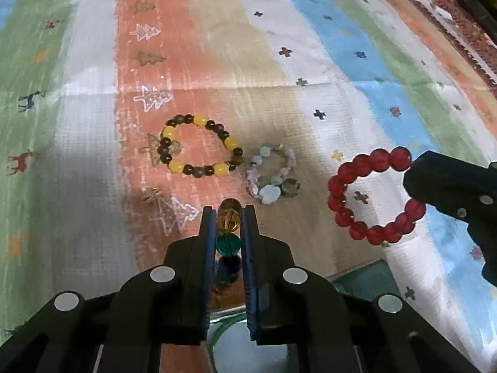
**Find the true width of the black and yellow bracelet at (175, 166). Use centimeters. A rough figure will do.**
8

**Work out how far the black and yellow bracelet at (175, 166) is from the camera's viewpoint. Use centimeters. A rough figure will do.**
29

